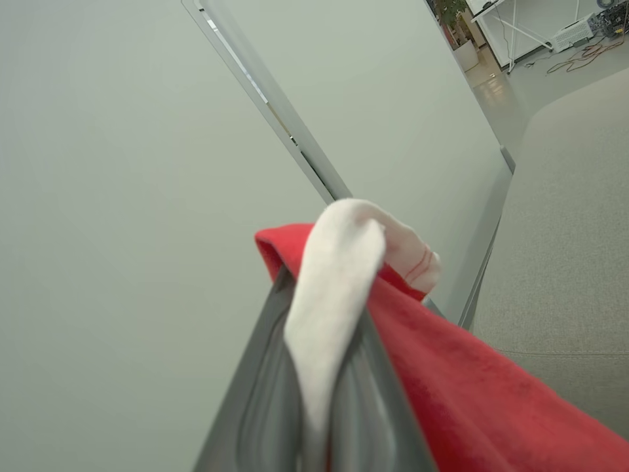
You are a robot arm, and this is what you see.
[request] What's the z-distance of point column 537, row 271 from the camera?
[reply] In this image, the depth of point column 537, row 271 is roughly 21.4 in.
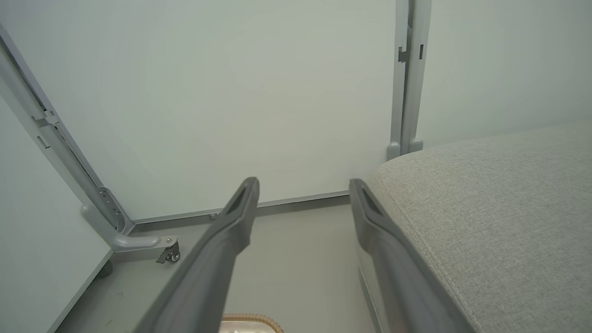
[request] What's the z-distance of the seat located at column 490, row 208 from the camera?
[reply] In this image, the depth of the seat located at column 490, row 208 is roughly 10.4 in.
